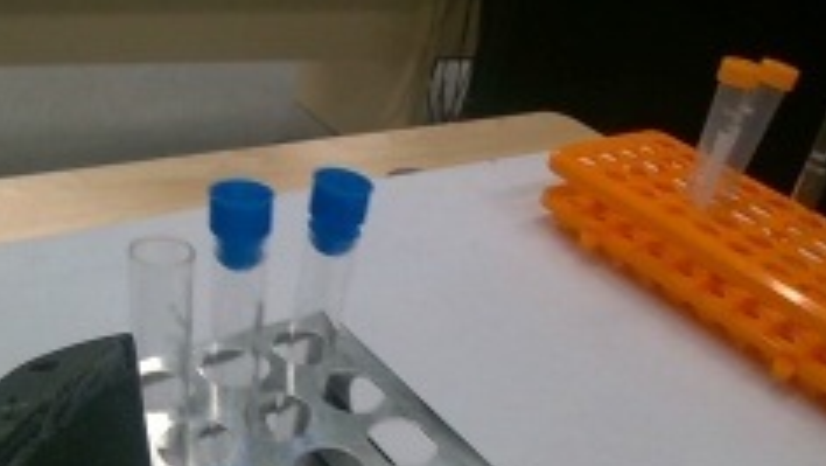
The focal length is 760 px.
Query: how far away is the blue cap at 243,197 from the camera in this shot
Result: approximately 18.7cm
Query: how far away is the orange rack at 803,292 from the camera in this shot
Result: approximately 38.6cm
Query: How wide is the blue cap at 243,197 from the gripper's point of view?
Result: approximately 1.4cm
